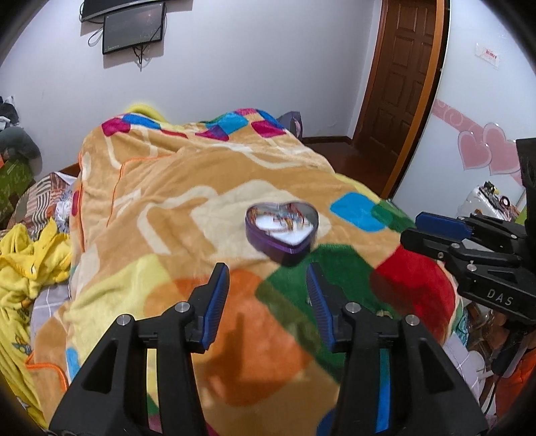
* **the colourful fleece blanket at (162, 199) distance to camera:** 30.7 centimeters.
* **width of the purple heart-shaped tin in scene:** 9.1 centimeters.
